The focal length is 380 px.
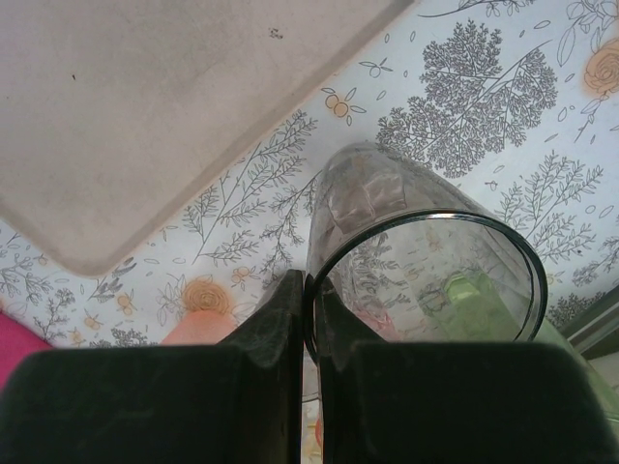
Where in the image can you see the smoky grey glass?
(426,253)

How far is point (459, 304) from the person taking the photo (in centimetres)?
15.8

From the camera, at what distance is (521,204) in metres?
0.271

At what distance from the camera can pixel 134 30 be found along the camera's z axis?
0.781 ft

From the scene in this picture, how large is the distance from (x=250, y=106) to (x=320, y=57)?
0.055m

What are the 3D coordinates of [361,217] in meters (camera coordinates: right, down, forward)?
(0.018, -0.005, 0.123)

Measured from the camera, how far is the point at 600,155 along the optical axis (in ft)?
0.825

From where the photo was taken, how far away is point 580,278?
0.293 meters

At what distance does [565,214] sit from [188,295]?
30.5cm

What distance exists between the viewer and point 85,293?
1.120 feet

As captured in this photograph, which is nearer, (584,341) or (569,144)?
(569,144)

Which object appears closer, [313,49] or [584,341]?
[313,49]

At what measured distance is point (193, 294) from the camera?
1.085 feet

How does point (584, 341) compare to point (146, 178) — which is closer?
point (146, 178)

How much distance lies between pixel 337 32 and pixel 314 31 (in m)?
0.014

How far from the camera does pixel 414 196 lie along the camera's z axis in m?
0.122

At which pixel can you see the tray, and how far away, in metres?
(146, 116), 0.262 metres

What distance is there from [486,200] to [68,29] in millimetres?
305

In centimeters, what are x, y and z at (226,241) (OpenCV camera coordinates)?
(-6.3, 0.7, 30.4)
